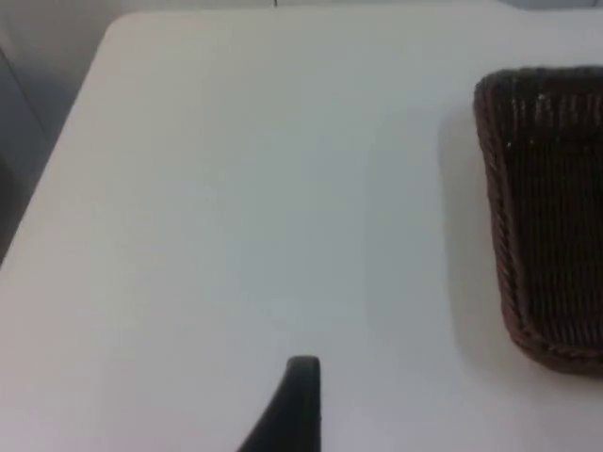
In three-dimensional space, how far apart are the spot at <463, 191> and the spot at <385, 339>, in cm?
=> The distance is about 17.0 cm.
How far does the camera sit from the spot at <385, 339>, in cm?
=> 44.0 cm.
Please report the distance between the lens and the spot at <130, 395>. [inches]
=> Somewhere near 16.7 in.
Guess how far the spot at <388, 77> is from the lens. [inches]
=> Approximately 25.2 in.
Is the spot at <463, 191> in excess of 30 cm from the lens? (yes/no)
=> yes
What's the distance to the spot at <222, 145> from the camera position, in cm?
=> The spot at <222, 145> sits about 58.8 cm away.
